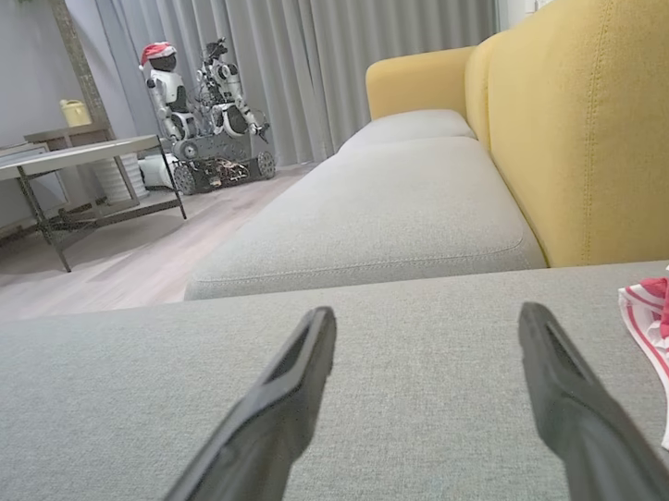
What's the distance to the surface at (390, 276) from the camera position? around 0.65 metres
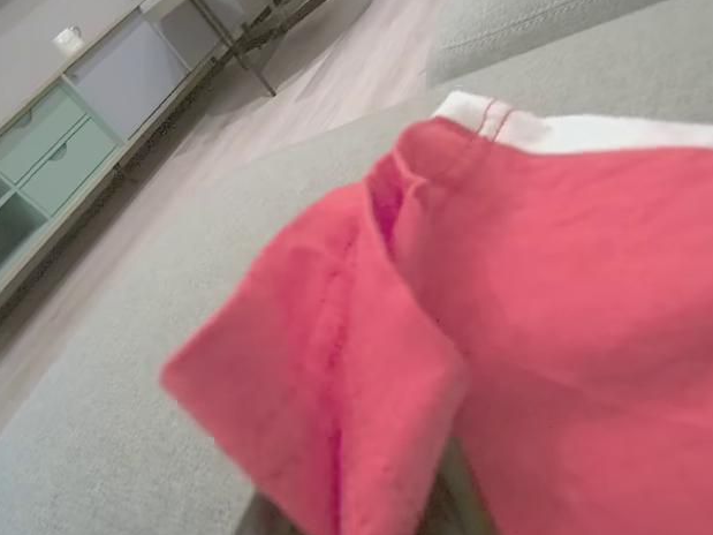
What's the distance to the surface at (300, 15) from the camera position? around 2.35 metres
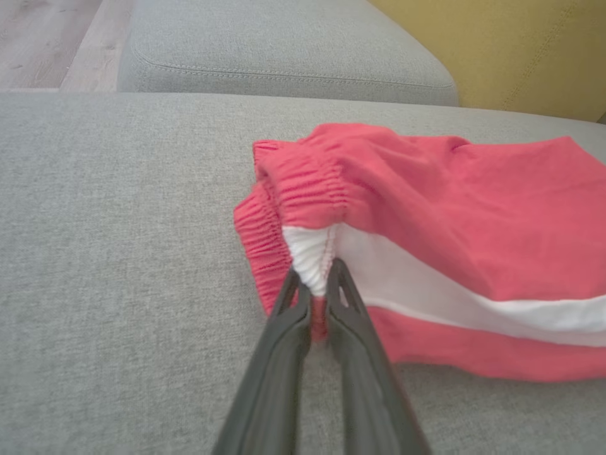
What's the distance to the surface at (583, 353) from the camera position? around 0.12 metres
